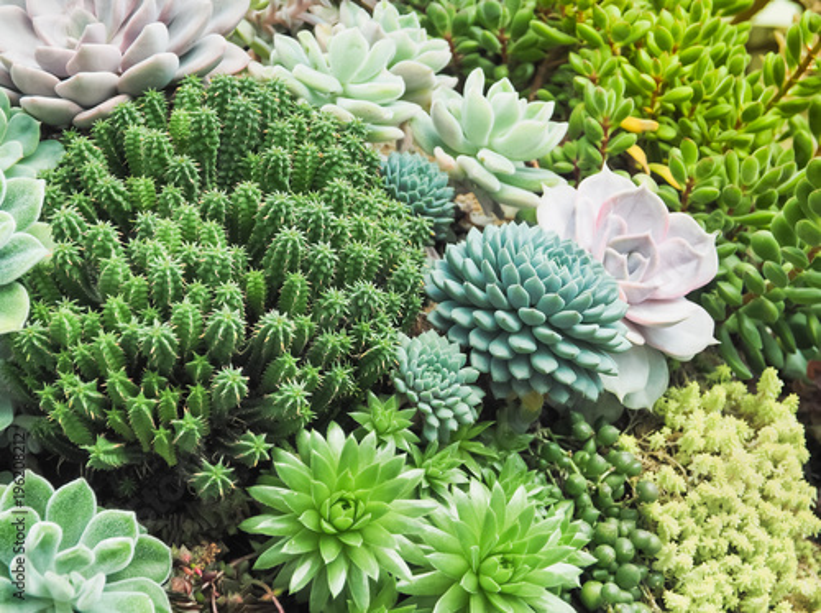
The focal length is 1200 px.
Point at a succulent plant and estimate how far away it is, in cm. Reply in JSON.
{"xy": [214, 283], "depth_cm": 53.8}
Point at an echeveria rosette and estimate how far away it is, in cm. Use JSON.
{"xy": [641, 273], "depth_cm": 63.8}
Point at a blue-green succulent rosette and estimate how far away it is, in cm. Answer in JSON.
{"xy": [529, 311], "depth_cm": 58.1}
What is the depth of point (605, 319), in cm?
58.7
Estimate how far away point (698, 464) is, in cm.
62.6
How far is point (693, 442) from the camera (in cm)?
63.0
